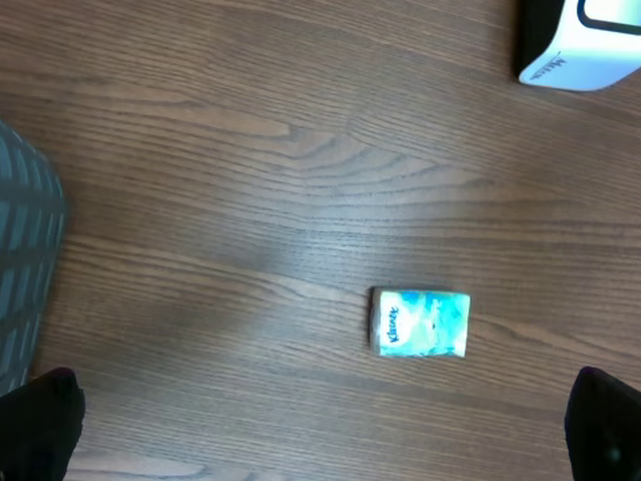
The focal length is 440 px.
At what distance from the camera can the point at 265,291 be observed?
0.353 m

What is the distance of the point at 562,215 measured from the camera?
407mm

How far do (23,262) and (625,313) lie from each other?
49.1cm

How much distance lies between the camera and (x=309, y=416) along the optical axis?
0.360m

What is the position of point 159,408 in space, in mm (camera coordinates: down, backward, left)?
(133, -336, 128)

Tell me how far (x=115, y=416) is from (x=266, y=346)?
129mm

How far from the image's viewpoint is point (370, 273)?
1.216ft

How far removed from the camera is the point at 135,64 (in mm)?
333

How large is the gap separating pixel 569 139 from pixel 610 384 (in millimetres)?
387

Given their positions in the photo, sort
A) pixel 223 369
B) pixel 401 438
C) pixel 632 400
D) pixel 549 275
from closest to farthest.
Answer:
pixel 632 400, pixel 223 369, pixel 401 438, pixel 549 275

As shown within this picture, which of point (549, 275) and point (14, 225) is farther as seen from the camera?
point (549, 275)

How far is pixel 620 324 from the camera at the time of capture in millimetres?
419

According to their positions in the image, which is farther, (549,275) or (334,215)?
(549,275)

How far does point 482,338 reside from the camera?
391mm

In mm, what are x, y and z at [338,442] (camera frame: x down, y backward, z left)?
(171, -365, -15)

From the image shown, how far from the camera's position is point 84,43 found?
325 millimetres

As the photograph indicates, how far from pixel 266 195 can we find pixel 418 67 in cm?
17.3

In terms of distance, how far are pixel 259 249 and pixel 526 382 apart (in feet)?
0.884

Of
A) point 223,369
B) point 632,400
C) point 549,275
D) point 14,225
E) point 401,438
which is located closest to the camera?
point 632,400

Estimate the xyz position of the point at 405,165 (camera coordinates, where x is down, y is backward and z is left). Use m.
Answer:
(-0.065, -0.377, -0.072)

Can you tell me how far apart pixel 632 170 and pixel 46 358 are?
538mm

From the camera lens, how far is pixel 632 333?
422mm

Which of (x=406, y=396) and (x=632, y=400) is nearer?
(x=632, y=400)
